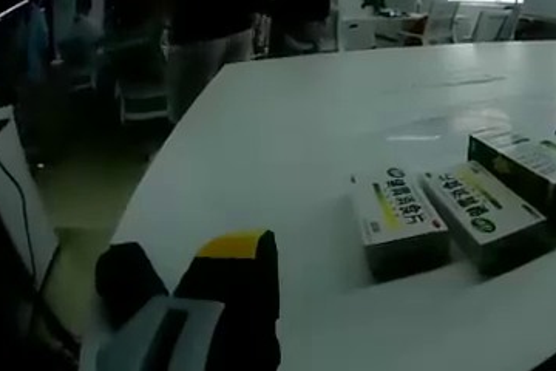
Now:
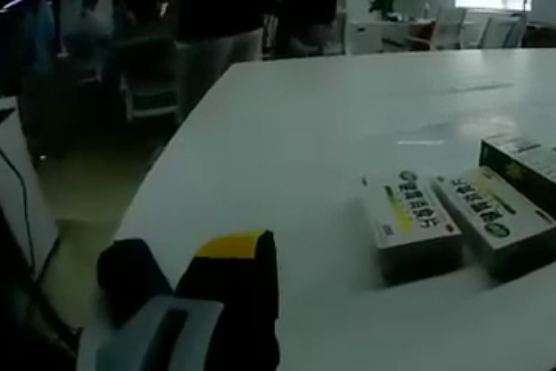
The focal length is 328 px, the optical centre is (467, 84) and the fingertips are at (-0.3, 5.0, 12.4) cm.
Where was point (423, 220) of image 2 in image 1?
[410, 216]
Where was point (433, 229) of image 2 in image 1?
[419, 225]
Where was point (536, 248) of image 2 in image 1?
[524, 242]
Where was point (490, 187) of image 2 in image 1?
[477, 182]
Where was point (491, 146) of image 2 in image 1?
[479, 140]
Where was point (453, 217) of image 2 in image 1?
[440, 212]
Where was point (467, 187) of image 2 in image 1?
[454, 183]
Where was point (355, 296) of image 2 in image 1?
[346, 293]
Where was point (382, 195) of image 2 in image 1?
[370, 192]
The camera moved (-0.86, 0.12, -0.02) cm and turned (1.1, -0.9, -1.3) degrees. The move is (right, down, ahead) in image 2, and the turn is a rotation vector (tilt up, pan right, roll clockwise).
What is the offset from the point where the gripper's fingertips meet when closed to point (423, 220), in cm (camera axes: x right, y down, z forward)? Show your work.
Match in image 1: (410, 216)
Lens distortion: too large to triangulate
Depth by eye: about 24.1 cm
Right of the camera: about -3.5 cm
Down from the camera: about 10.7 cm
Offset = (right, down, depth) - fingertips = (-3.5, 10.7, 24.1) - (-0.3, 5.0, 12.4) = (-3.2, 5.7, 11.7) cm
Is that point where the fingertips would close? no
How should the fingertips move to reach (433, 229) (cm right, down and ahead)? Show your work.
Match in image 1: (419, 225)
Lens distortion: too large to triangulate
Depth by eye: about 22.9 cm
Right of the camera: about -2.6 cm
Down from the camera: about 10.9 cm
Offset = (right, down, depth) - fingertips = (-2.6, 10.9, 22.9) - (-0.3, 5.0, 12.4) = (-2.3, 5.9, 10.5) cm
Is that point where the fingertips would close? no
